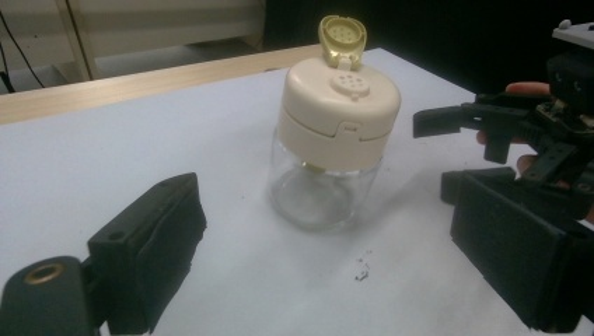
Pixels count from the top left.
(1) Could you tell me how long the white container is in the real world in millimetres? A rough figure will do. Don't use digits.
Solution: one hundred fifty-seven millimetres
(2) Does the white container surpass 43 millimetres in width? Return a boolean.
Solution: true
